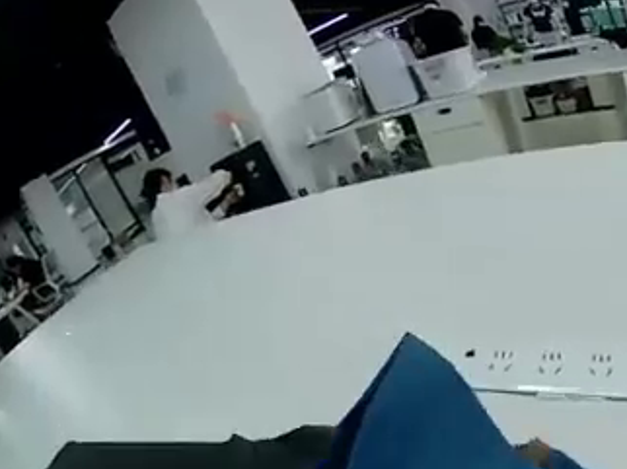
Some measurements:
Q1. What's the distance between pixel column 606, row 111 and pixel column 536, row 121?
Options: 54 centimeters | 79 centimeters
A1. 79 centimeters

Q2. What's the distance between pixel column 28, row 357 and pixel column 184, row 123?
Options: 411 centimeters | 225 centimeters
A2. 225 centimeters

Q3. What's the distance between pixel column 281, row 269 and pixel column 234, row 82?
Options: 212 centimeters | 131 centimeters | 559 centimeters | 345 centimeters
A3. 212 centimeters

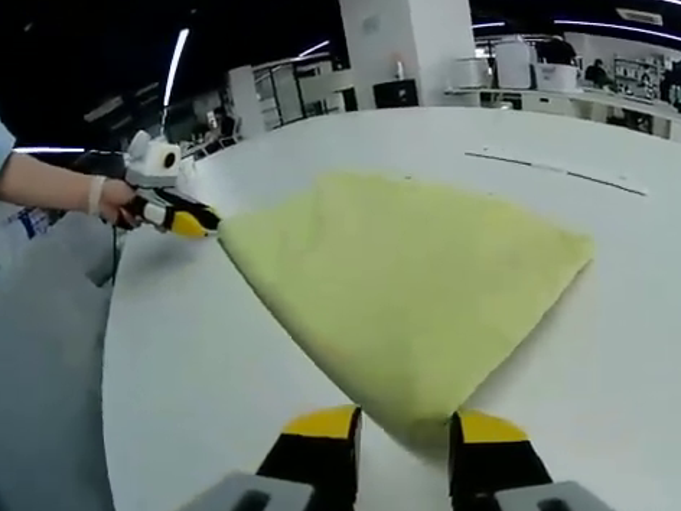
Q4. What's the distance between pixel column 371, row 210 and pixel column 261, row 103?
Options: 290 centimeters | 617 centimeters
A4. 617 centimeters

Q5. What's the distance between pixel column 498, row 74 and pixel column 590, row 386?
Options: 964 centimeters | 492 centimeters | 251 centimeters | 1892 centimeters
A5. 251 centimeters

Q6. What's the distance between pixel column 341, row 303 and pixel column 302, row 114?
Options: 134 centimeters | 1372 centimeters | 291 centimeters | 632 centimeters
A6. 632 centimeters

